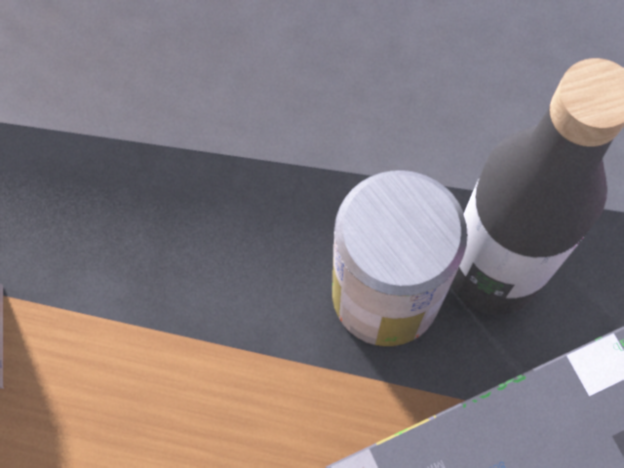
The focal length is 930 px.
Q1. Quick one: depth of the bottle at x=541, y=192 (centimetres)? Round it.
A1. Seen from the camera, the bottle at x=541, y=192 lies at a depth of 41 centimetres.

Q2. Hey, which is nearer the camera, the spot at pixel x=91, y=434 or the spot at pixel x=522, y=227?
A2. In the depth comparison of the spot at pixel x=91, y=434 and the spot at pixel x=522, y=227, the closer one is the spot at pixel x=522, y=227.

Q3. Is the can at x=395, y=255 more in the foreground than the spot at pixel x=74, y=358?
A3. Yes.

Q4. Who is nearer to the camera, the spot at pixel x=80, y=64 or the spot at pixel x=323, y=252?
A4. Between the spot at pixel x=323, y=252 and the spot at pixel x=80, y=64, the nearer to the camera turns out to be the spot at pixel x=323, y=252.

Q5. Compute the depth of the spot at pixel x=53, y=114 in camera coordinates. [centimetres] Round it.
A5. From the lens, the spot at pixel x=53, y=114 is about 116 centimetres away.

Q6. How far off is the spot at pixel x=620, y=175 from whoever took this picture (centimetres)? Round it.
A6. The spot at pixel x=620, y=175 lies at roughly 106 centimetres from the camera.

